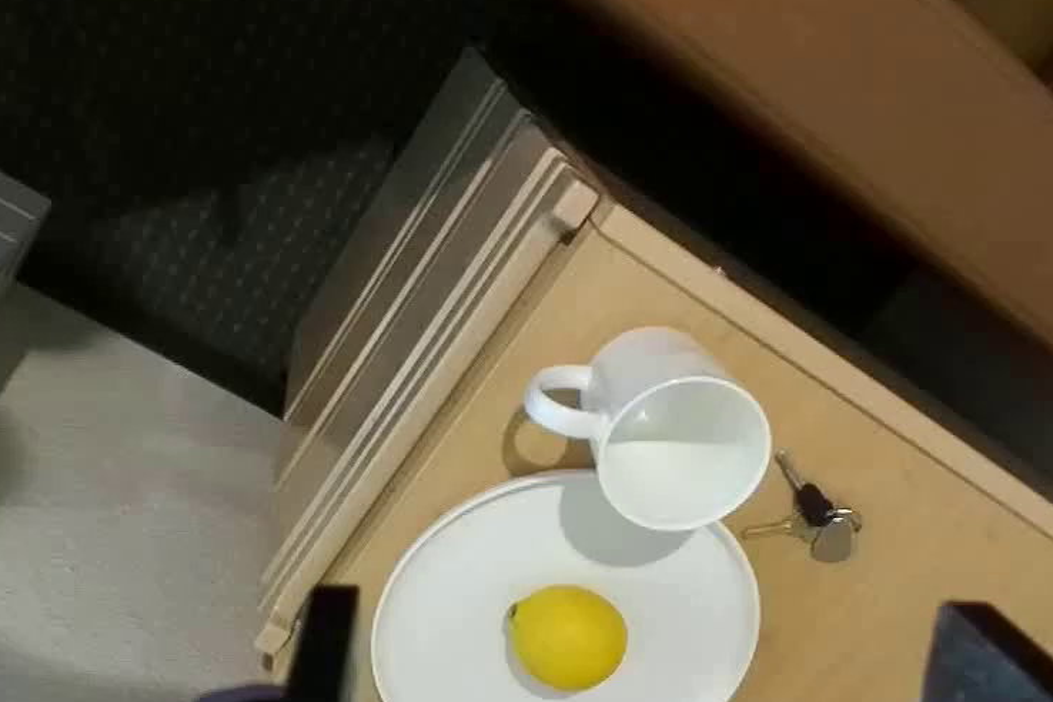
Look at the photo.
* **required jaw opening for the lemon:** 7.6 cm.
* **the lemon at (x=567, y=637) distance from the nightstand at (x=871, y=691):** 27.4 cm.
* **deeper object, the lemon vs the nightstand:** The nightstand.
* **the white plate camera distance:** 74.6 cm.
